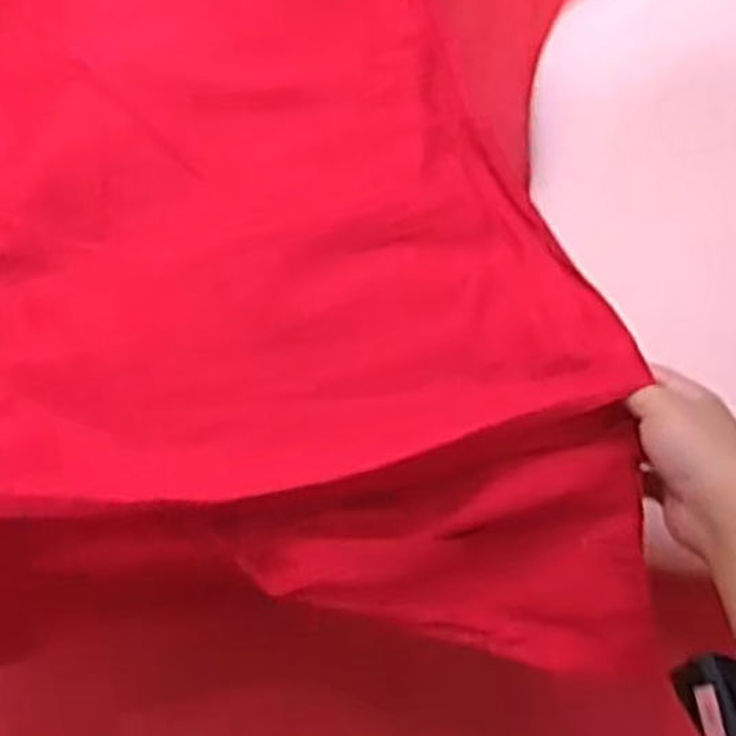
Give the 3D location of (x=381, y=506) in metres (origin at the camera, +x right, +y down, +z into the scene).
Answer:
(0.005, 0.082, 0.622)

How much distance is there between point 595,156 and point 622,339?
0.315 meters

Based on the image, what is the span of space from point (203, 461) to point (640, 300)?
0.454 meters

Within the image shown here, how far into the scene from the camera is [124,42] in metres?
0.761

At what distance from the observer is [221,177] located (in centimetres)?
70.6

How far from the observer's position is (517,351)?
0.645 meters

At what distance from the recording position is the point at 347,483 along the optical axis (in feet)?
2.030

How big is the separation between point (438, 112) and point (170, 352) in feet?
0.876

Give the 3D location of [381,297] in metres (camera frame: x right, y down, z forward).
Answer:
(0.006, -0.048, 0.677)

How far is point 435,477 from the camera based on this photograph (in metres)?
0.622

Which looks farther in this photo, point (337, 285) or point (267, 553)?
point (337, 285)

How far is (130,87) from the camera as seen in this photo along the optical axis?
73.9cm

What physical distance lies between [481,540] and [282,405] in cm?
14.6

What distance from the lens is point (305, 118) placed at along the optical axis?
0.732m

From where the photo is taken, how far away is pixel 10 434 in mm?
603

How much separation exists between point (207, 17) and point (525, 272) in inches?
13.03

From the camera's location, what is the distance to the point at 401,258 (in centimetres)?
68.7

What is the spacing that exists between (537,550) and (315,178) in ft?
0.947

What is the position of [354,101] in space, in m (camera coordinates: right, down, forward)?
(-0.012, -0.197, 0.740)
